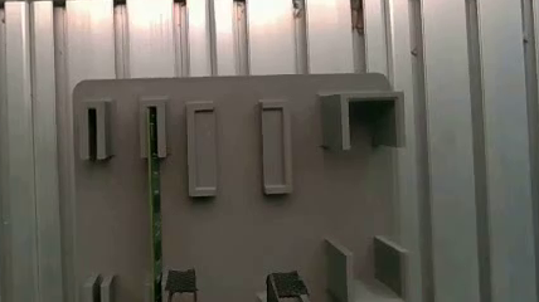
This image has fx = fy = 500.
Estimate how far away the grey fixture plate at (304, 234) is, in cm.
32.3
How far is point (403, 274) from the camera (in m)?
0.288
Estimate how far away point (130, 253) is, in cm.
31.8
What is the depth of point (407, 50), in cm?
33.7
